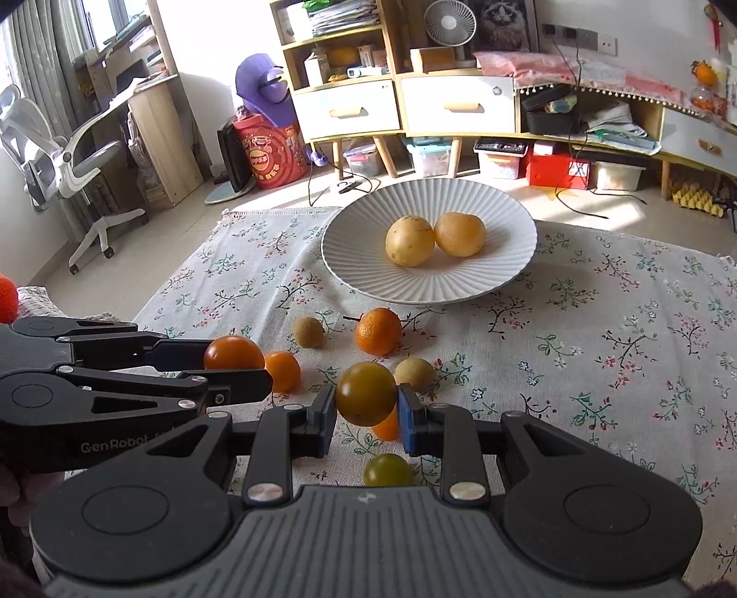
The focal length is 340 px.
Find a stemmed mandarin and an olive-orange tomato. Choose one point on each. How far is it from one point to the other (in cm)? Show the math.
Stemmed mandarin: pixel (378, 330), depth ≈ 25.4 cm
Olive-orange tomato: pixel (365, 393), depth ≈ 13.1 cm
Offset across the image ≈ 2.1 cm
Depth offset = 25.4 - 13.1 = 12.3 cm
Total distance = √(offset across the image² + depth offset²) = √(2.1² + 12.3²) = 12.5 cm
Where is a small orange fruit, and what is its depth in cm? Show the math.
Location: (281, 370)
Edge pixels: (277, 351), (290, 392)
Size in pixels = √((290 - 277)² + (392 - 351)²) = 43 px
Real size ≈ 3.3 cm
Distance = focal length × real size / size in pixels = 340 × 3.3 / 43 = 26.1 cm
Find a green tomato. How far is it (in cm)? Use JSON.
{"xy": [387, 468], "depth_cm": 18.4}
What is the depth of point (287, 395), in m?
0.259
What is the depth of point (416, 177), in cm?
120.9
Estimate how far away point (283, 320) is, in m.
0.317
